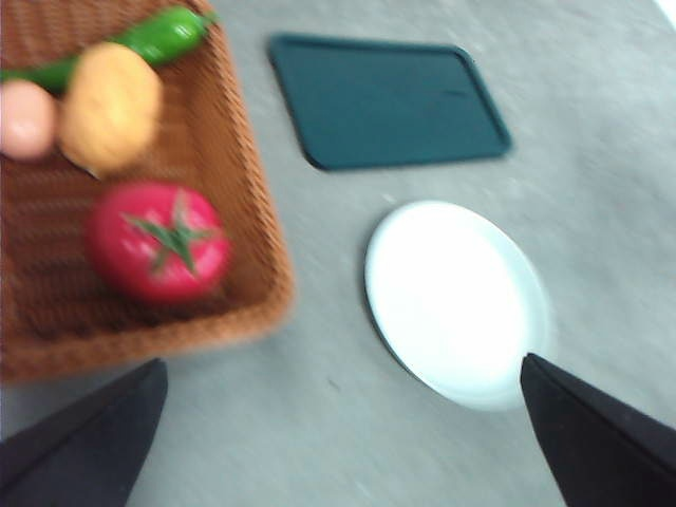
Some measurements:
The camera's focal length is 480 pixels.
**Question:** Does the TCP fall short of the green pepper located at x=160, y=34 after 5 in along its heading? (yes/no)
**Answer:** Yes.

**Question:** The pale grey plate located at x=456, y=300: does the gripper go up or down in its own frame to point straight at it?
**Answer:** Shift down.

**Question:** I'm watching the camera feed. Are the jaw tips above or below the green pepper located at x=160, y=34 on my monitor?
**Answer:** In the photo, the jaw tips are below the green pepper located at x=160, y=34.

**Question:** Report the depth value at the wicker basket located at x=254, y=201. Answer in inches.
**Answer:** About 13.3 in from the camera.

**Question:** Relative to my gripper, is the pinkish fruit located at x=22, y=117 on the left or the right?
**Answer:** It's left for the pinkish fruit located at x=22, y=117.

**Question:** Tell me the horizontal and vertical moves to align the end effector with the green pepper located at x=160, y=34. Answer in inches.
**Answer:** Go 5.7 in left and 3.9 in up.

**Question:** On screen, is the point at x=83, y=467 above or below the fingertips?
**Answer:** The point at x=83, y=467 appears below the fingertips in the frame.

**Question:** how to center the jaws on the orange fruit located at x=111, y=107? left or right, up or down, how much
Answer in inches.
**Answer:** 6.1 in left and 2.0 in up, roughly.

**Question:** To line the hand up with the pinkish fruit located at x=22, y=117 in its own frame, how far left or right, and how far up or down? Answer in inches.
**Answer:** Move the gripper 8.4 in left and 1.7 in up.

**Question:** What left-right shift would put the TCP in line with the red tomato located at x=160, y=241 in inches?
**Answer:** Around 4.4 in left.

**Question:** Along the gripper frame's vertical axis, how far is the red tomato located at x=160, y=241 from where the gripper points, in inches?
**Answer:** For the arm to point straight at the red tomato located at x=160, y=241, its up/down shift in the end effector's frame is 0.8 in down.

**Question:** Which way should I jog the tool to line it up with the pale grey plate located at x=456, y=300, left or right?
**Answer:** Right for the pale grey plate located at x=456, y=300.

